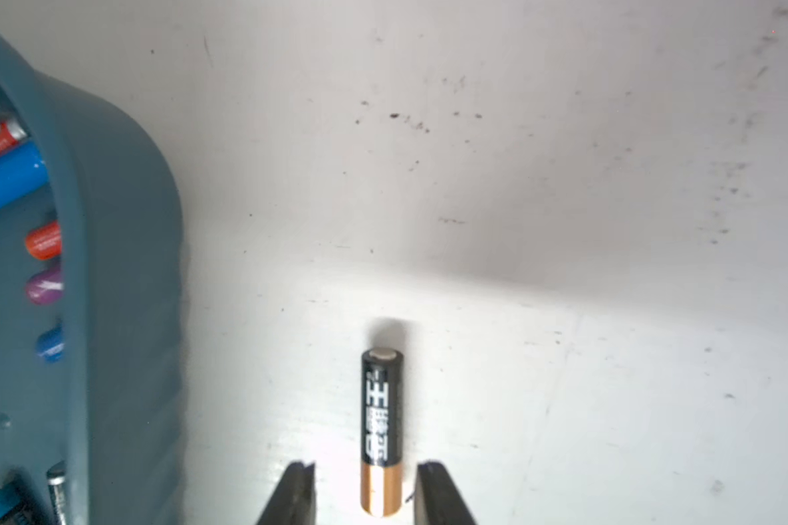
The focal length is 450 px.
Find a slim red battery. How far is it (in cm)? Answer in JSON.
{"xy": [0, 137], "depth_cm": 14.6}
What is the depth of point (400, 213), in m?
0.15
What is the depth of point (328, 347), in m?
0.15
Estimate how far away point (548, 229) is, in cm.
14.3
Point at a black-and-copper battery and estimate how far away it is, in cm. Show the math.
Pixel: (382, 361)
Opposite edges: (381, 516), (382, 347)
Apparent span = √((382 - 381)² + (516 - 347)²) = 169 px
Physical span ≈ 5.1 cm
Distance from the camera = focal length × physical span / apparent span = 450 × 5.1 / 169 = 13.6 cm
